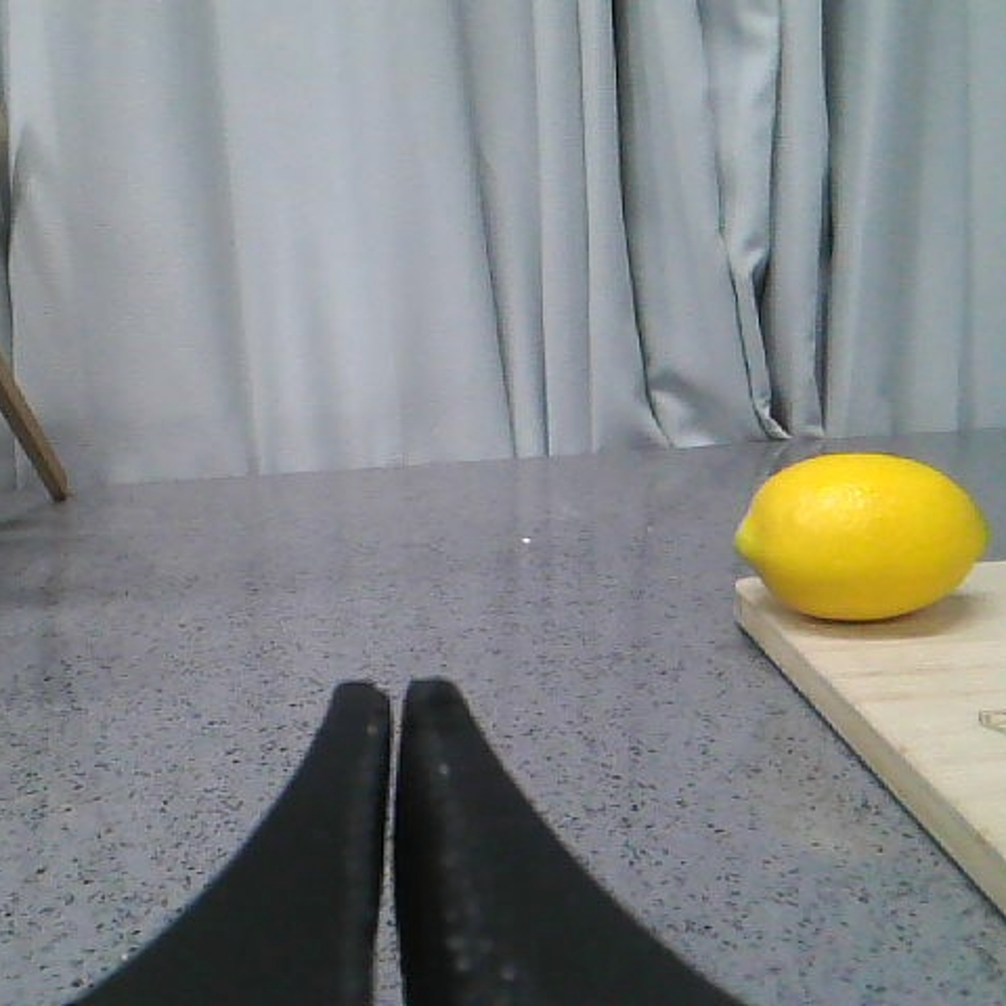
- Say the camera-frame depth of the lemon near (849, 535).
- Close to 14.7 inches.
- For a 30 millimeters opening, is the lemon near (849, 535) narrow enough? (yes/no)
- no
